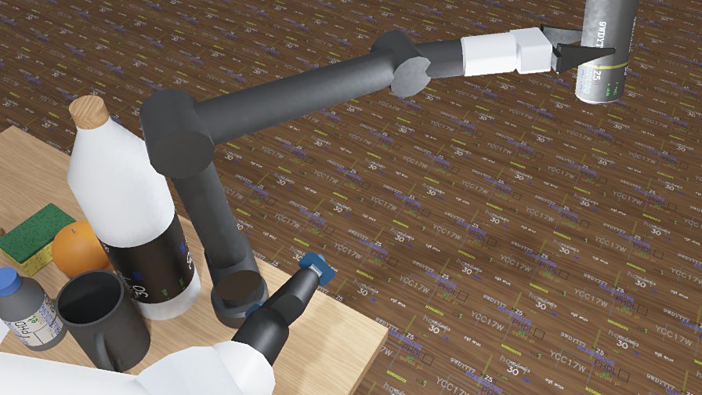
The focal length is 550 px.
### The sponge at (34, 239) and the mug at (109, 331): which is further from the camera?
The sponge.

### Tell me how far it is between the mug at (109, 331) and the spot at pixel (233, 384). [inches]
It comes to 10.3in.

### What's the length of the vector from the sponge at (34, 239) to the bottle at (131, 212)? [inches]
Roughly 11.0in.

### So how far is the spot at pixel (591, 15) from the spot at pixel (511, 275)? [inches]
Close to 40.5in.

### quick check: the spot at pixel (659, 175) or the bottle at (131, 212) closer to cam?
The bottle at (131, 212), it seems.

### camera to the spot at pixel (511, 275) distance pls
[inches]
60.1in.

### How much distance lies between the spot at pixel (124, 309) and the spot at pixel (113, 11), point to point? [inches]
~86.0in

